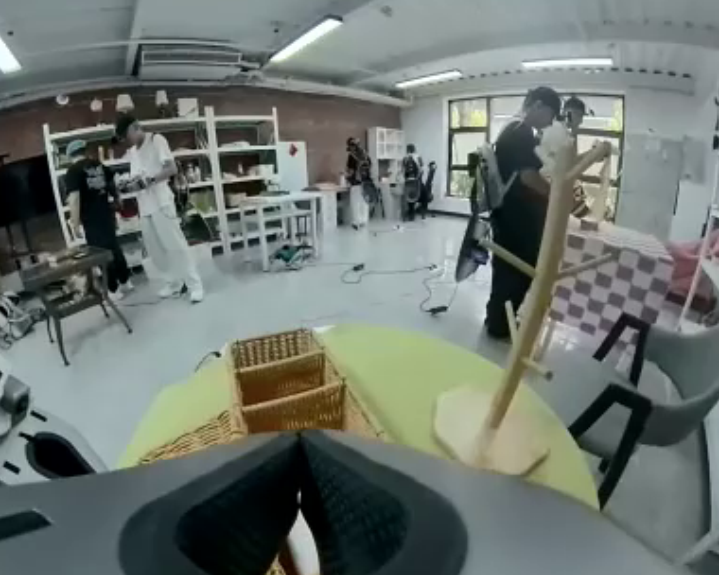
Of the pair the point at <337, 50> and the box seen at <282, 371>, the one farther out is the point at <337, 50>.
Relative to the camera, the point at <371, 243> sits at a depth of 3.97 meters.
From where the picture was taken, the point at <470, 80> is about 4.54 meters away.
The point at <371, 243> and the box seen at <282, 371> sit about 3.71 meters from each other.
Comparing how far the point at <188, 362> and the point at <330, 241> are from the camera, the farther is the point at <330, 241>.
